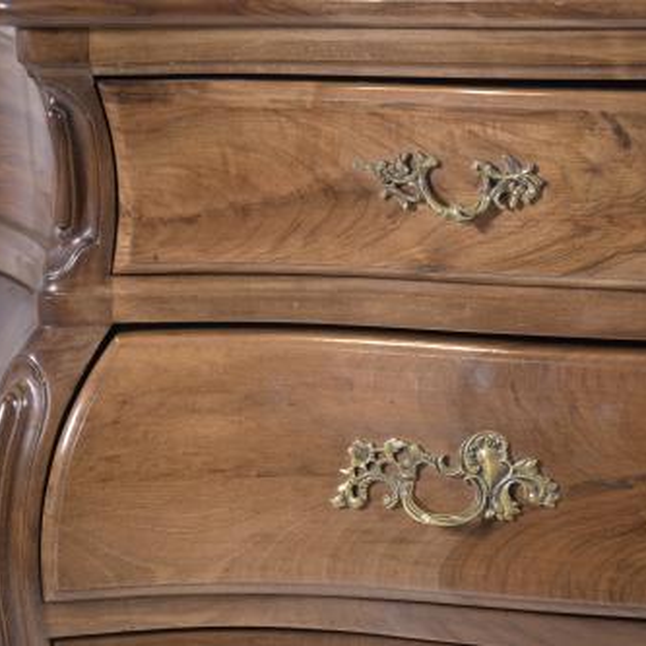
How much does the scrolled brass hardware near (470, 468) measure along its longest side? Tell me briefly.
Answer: Around 0.5 feet long.
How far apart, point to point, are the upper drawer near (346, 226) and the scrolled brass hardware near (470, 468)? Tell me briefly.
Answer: About 0.6 feet apart.
